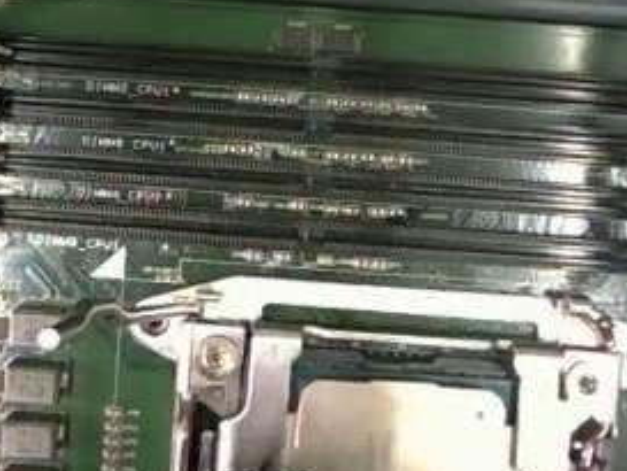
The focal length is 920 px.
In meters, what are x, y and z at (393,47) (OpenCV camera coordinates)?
(0.015, -0.036, 0.176)

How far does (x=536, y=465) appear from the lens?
178 mm

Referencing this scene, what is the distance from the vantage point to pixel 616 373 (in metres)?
0.18

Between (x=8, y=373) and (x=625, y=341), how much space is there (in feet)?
0.39

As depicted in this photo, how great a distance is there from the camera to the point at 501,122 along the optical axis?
0.18 meters

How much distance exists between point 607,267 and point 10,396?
116 mm

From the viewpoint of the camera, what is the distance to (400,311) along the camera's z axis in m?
0.18

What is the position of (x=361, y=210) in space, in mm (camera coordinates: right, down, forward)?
(9, -5, 177)

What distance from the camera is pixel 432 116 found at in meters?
0.18

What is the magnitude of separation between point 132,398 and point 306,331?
3.6 cm

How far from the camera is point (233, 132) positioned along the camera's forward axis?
0.17 m

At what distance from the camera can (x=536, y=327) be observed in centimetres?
18.2

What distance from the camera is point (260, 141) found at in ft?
0.57

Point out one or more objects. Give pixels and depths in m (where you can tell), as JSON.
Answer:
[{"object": "cpu cover", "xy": [230, 396], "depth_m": 0.174}, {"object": "thin wire locking lever", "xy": [88, 318]}]
